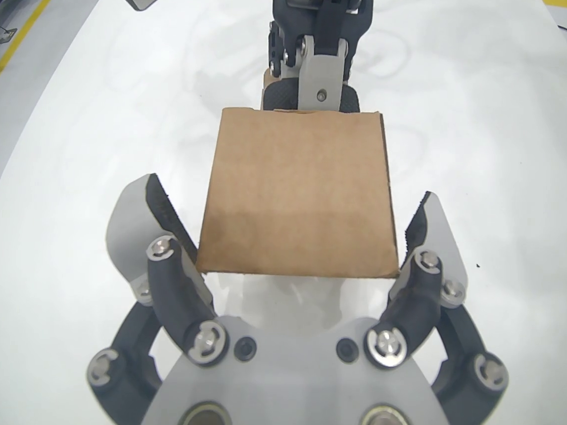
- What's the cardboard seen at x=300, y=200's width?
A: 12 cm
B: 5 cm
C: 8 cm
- C
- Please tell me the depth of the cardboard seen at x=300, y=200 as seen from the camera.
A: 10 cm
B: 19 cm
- A
